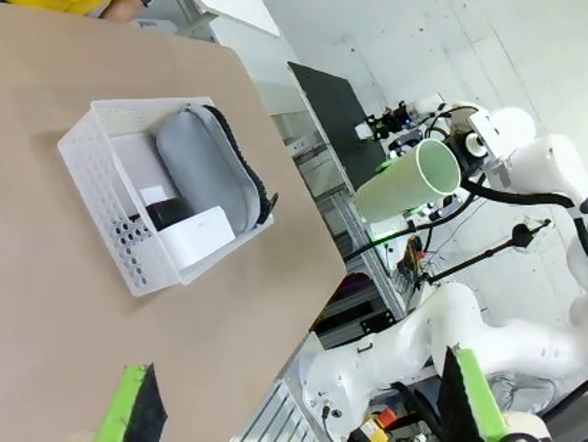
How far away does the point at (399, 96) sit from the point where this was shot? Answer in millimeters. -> 2912 mm
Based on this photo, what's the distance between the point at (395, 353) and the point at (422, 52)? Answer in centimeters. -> 222.6 cm
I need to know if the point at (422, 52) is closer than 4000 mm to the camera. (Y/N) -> Y
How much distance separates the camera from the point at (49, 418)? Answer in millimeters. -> 383 mm
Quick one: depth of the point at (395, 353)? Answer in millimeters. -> 1009 mm
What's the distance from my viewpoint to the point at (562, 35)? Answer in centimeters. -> 250.0 cm
